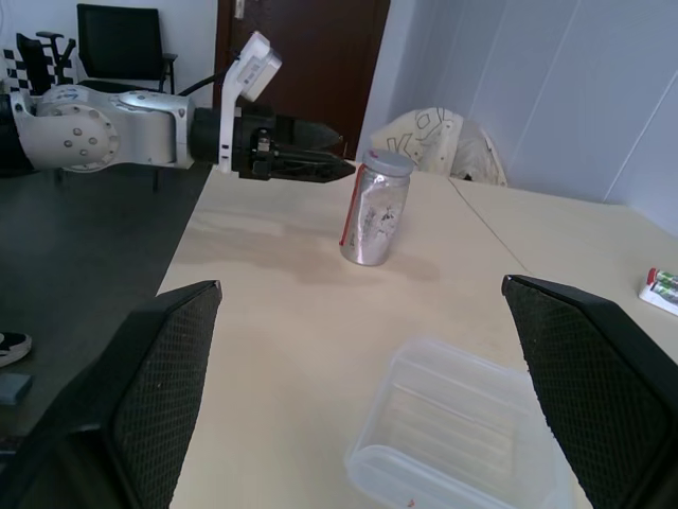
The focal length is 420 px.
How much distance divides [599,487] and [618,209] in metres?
0.920

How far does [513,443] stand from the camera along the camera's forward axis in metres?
0.275

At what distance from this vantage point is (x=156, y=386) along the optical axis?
6.5 centimetres

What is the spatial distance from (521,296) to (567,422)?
0.029 meters

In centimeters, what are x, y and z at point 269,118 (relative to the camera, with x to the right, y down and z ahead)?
(-5.2, -11.2, 34.7)

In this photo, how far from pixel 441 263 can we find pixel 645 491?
0.428 m

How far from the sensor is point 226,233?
434 millimetres

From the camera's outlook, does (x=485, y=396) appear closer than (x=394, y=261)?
Yes

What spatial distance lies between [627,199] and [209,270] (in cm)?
86.8

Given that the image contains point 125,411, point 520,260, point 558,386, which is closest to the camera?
point 125,411

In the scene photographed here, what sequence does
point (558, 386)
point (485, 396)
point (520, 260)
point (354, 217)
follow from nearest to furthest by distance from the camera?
point (558, 386), point (485, 396), point (354, 217), point (520, 260)

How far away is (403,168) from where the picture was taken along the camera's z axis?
0.394 m

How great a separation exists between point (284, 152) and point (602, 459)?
0.320m

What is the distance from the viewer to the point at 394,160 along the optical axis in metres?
0.406

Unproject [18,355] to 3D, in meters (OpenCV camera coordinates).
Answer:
(-0.866, 0.286, 1.144)

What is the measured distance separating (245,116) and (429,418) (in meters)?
0.269

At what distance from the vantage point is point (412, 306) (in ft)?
1.293

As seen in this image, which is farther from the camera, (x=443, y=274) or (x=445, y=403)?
(x=443, y=274)

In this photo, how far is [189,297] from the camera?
0.082 meters

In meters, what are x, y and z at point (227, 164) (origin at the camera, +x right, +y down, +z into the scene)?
(-0.089, -0.075, 0.356)

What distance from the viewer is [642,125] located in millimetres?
835

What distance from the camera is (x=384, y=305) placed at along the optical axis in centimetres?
38.6

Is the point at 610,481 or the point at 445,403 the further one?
the point at 445,403
